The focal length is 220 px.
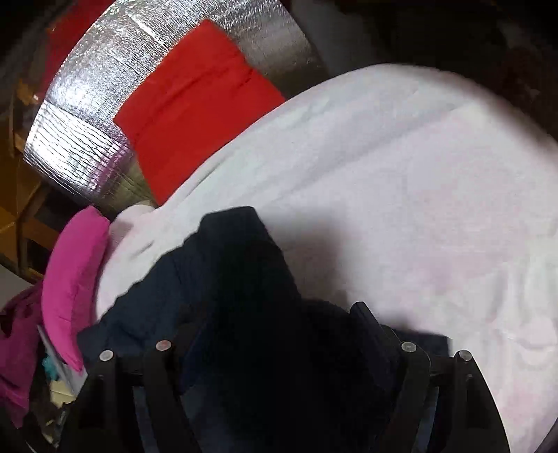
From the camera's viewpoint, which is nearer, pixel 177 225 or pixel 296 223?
pixel 296 223

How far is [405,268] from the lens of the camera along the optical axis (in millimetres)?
126

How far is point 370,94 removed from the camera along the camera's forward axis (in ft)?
0.721

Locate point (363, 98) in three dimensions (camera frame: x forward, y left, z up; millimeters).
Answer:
(222, -108, 195)

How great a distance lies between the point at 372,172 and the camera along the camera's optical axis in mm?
169

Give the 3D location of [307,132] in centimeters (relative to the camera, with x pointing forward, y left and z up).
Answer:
(24.6, -3.2, 14.4)

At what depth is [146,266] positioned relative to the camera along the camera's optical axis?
1.087 feet

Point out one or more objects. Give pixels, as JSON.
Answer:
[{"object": "silver foil panel", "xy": [91, 115]}]

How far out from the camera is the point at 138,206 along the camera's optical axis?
45.9cm

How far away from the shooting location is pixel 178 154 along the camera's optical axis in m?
0.425

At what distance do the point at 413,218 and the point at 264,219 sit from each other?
13.8cm

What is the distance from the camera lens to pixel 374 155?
6.90 inches

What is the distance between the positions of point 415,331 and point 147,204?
602mm

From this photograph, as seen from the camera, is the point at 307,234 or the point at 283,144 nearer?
the point at 307,234

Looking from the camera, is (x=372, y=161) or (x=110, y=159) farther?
(x=110, y=159)

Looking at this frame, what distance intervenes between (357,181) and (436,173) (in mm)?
71

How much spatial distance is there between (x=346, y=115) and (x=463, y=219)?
0.186 meters

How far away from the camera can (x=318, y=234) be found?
173 mm
